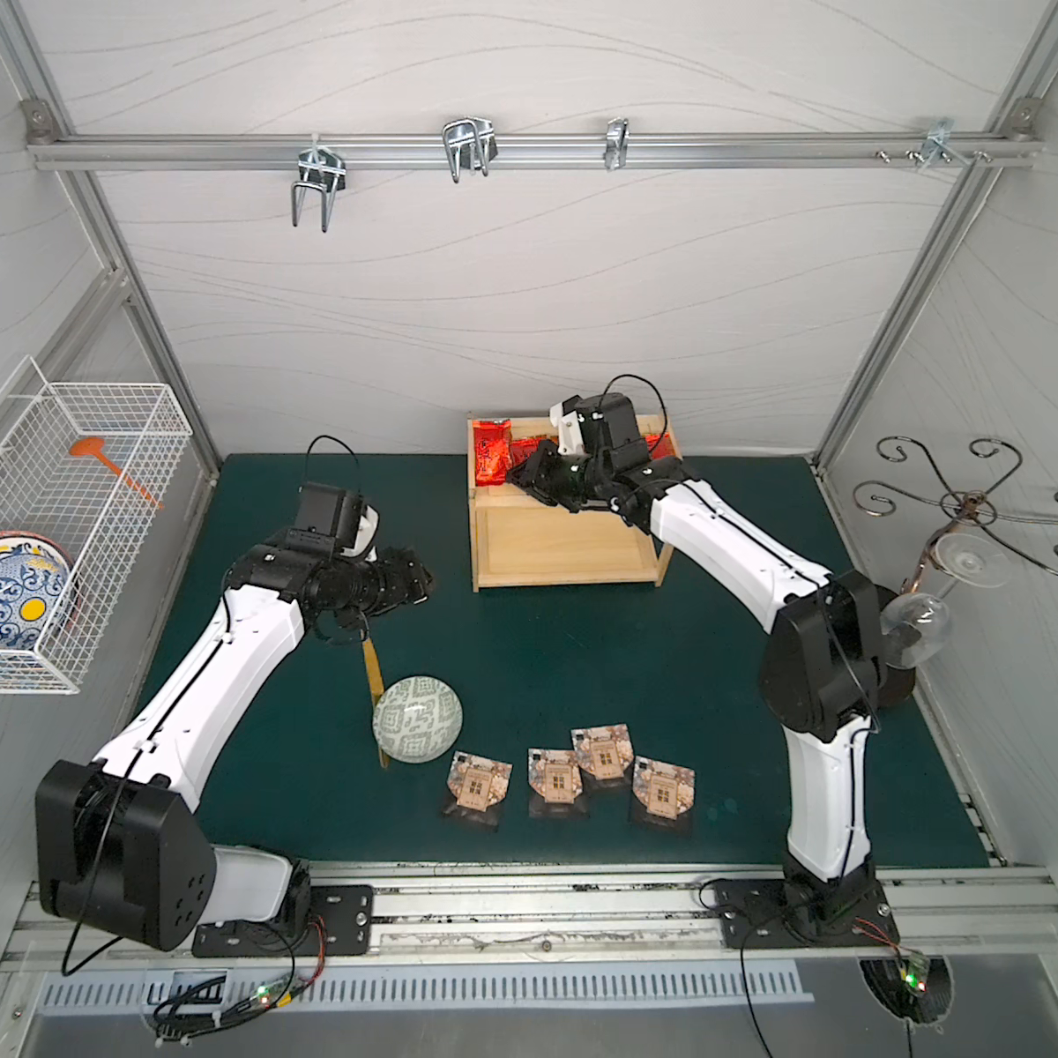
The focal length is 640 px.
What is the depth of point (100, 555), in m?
0.64
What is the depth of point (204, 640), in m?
0.51
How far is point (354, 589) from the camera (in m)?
0.68
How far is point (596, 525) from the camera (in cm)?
111.2
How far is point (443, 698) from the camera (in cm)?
89.2
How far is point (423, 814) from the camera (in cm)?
82.8
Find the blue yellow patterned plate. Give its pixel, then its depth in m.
(14, 589), 0.636 m
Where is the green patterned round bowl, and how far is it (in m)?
(418, 718), 0.902 m
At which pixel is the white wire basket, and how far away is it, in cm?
(26, 554), 62.4 cm
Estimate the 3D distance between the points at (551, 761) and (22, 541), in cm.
65.9
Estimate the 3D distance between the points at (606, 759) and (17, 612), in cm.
70.2
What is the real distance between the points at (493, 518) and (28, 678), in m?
0.69
